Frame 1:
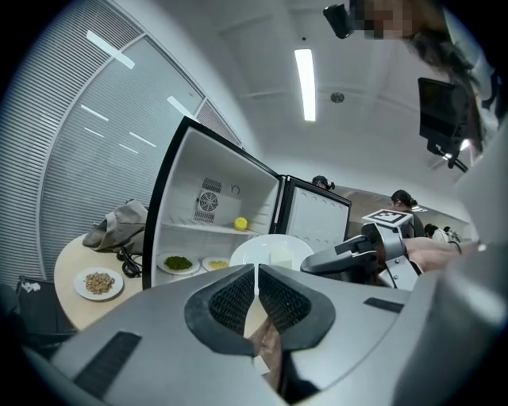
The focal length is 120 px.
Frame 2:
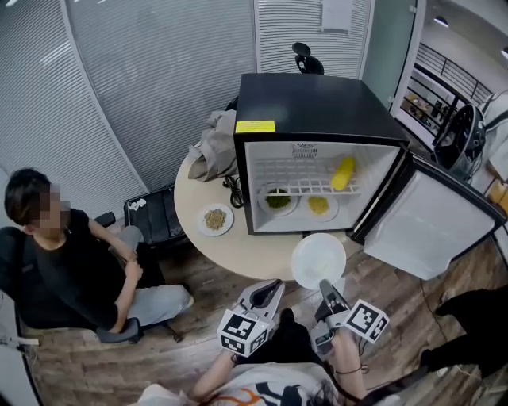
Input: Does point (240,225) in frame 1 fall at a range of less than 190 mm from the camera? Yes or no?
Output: No.
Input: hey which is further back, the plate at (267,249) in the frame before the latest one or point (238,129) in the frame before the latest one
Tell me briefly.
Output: The farther one is point (238,129) in the frame before the latest one.
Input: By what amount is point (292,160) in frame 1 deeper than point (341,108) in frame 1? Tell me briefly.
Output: Something like 1065 mm.
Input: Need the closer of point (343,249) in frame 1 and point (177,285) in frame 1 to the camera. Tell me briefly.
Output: Should be point (177,285) in frame 1.
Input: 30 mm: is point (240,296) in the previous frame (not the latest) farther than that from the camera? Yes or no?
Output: Yes.
